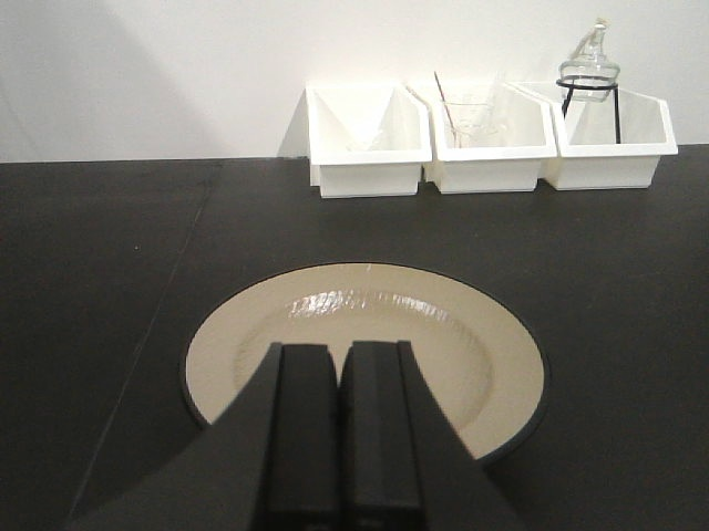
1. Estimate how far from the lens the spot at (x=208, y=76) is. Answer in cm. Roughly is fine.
85 centimeters
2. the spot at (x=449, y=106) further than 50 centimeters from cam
yes
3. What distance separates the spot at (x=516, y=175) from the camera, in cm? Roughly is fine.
73 centimeters
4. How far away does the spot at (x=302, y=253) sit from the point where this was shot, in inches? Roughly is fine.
23 inches
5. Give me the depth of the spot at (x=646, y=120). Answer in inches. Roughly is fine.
30 inches
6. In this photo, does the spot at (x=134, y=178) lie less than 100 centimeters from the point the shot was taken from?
yes
